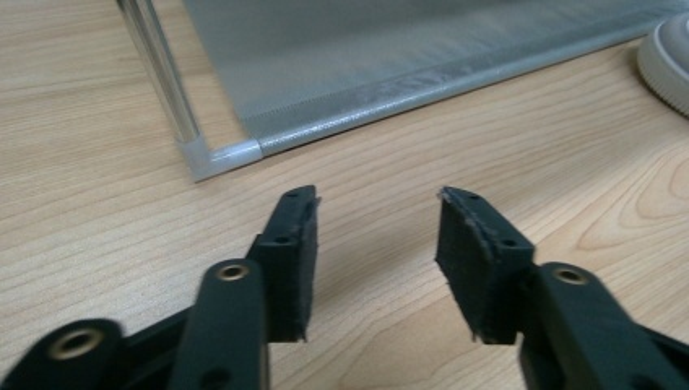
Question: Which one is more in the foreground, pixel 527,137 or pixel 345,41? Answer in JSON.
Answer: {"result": "pixel 527,137"}

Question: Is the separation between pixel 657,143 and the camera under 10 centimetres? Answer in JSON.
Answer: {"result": false}

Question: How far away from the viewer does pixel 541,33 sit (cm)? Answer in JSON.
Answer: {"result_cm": 27.6}

